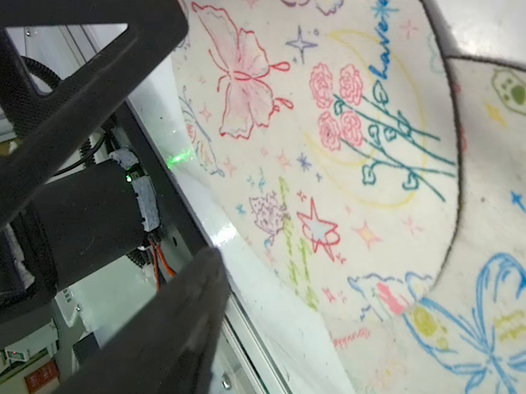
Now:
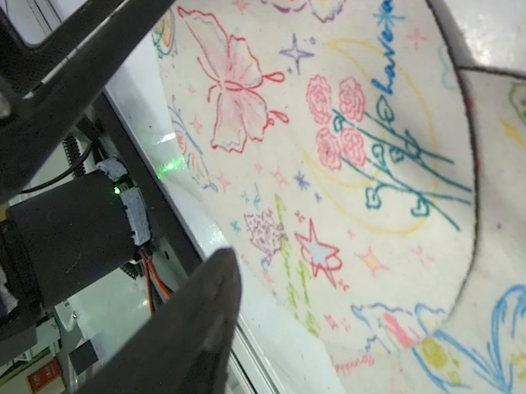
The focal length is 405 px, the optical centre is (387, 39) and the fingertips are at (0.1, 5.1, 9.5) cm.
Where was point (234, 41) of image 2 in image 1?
[243, 33]
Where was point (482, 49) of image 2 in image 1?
[468, 40]
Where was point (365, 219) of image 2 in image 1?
[361, 195]
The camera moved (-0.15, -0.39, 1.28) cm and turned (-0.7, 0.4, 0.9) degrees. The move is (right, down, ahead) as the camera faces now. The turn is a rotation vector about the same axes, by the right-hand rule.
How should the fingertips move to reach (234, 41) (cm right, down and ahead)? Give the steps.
In image 1: (243, 33)
Lens distortion: small, but non-square pixels can throw off triangulation
Depth ≈ 16.3 cm
Right of the camera = (x - centre x) · depth / focal length = (234 - 387) · 16.3 / 405 = -6.2 cm
Down from the camera = (y - centre y) · depth / focal length = (41 - 39) · 16.3 / 405 = 0.1 cm
From the fingertips = (right, down, depth) - fingertips = (-6.2, 0.1, 16.3) - (0.1, 5.1, 9.5) = (-6.3, -5.0, 6.8) cm
Would closing now pinch that exact spot? no
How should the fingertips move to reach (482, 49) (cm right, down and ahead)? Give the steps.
In image 1: (468, 40)
Lens distortion: small
With the camera's turn undone = (468, 40) rotated by (0.7, -0.4, -0.9) degrees = (465, 34)
Parallax in x = 465 - 482 = -17 px
Pixels from centre = 465 - 387 = 78 px
Depth = (focal length · move right - pixels from centre · move ahead) / parallax = (405 · (-0.15) - 78 · 1.28) / (-17) = (-60.75 - 99.84) / (-17) = -160.59 / (-17) = 9.4 cm
Right of the camera = (x - centre x) · depth / focal length = (482 - 387) · 9.4 / 405 = 2.2 cm
Down from the camera = (y - centre y) · depth / focal length = (49 - 39) · 9.4 / 405 = 0.2 cm
From the fingertips = (right, down, depth) - fingertips = (2.2, 0.2, 9.4) - (0.1, 5.1, 9.5) = (2.1, -4.9, -0.1) cm
Would closing now pinch that exact spot? no
